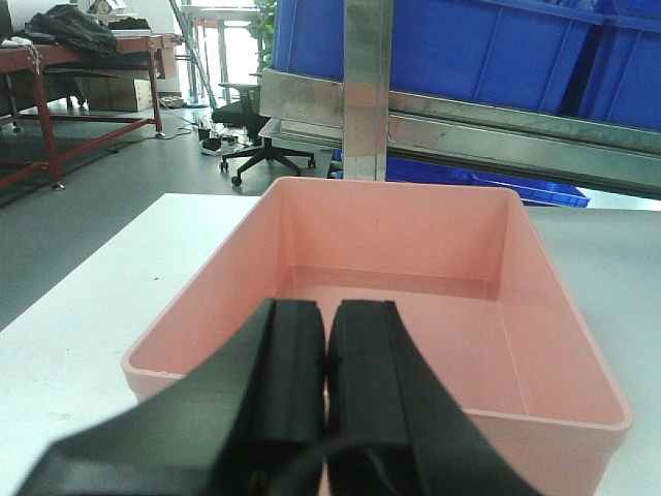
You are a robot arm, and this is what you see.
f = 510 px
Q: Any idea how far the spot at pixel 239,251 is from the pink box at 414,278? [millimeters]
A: 205 millimetres.
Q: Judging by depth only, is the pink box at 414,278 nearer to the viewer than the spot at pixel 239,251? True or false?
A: False.
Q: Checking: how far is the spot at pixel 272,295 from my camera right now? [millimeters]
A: 507 millimetres.
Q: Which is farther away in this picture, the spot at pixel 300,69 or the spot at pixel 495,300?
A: The spot at pixel 300,69.
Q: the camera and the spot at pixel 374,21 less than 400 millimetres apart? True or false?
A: False.
